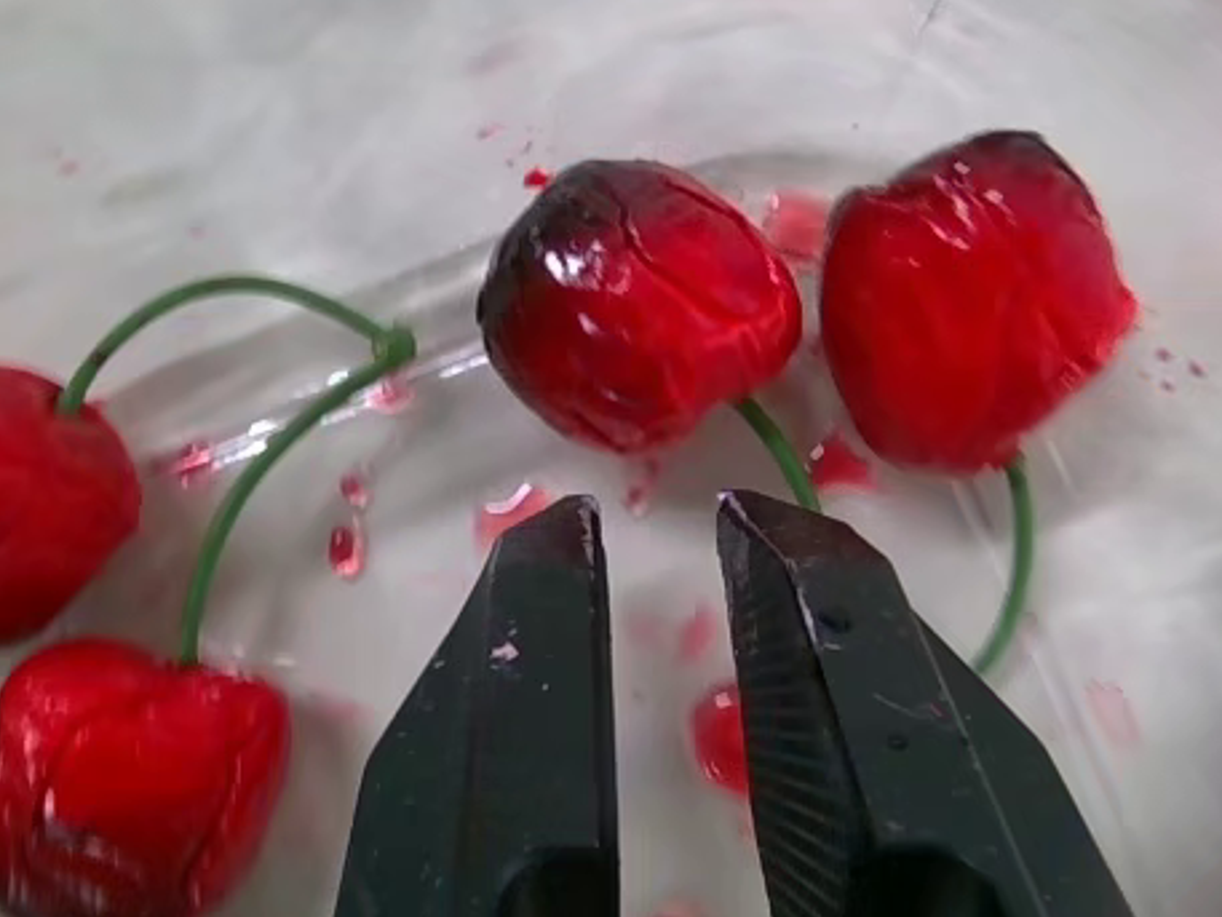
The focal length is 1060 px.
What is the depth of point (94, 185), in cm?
13.1
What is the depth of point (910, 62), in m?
0.124
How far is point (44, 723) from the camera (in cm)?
10.1
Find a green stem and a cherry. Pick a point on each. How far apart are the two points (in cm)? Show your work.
Green stem: pixel (279, 450), depth ≈ 12.1 cm
Cherry: pixel (635, 306), depth ≈ 10.0 cm
Difference across the image ≈ 4.2 cm
Depth difference = 12.1 − 10.0 = 2.1 cm
Total distance = √(difference across the image² + depth difference²) = √(4.2² + 2.1²) = 4.7 cm
